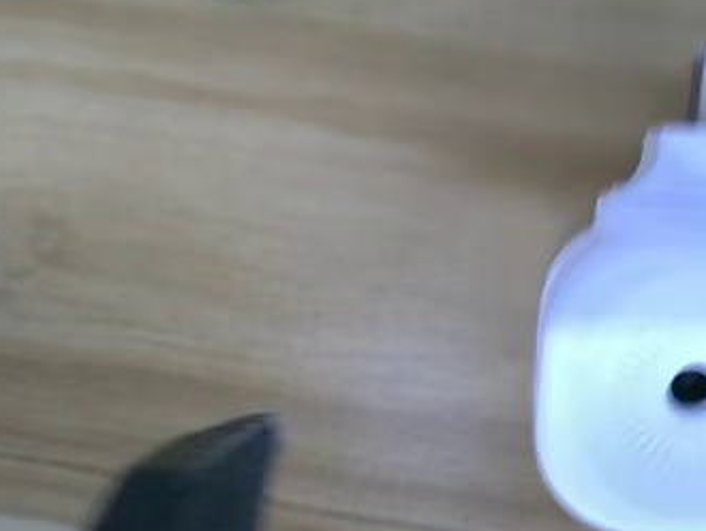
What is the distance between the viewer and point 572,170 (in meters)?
0.170

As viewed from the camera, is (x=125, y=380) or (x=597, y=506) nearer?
(x=597, y=506)

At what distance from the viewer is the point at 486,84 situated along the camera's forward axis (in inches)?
6.75

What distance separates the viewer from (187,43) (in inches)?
7.25

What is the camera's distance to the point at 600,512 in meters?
0.130

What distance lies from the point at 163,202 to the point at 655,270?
11.0 centimetres

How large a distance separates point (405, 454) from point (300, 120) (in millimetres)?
79

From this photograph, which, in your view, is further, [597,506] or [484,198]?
[484,198]

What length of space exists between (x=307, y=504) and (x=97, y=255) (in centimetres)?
7.5

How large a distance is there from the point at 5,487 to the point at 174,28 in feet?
0.393

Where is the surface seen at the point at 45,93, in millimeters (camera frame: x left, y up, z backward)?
(66, 37, -195)

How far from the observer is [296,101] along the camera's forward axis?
181 mm

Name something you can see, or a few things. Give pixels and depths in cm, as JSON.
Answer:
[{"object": "mosquito repellent heater", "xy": [702, 390], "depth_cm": 13.0}]

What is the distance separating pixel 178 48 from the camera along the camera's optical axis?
0.606 ft

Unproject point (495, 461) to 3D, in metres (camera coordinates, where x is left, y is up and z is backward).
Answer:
(-0.033, -0.046, -0.189)

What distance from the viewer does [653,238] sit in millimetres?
130

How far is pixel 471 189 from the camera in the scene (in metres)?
0.176
